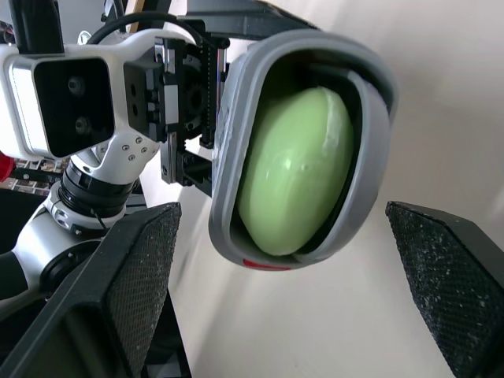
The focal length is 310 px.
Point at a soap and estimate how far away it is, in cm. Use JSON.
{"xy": [295, 169], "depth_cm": 7.0}
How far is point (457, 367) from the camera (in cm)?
6.6
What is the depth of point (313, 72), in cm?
8.4
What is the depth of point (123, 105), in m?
0.17
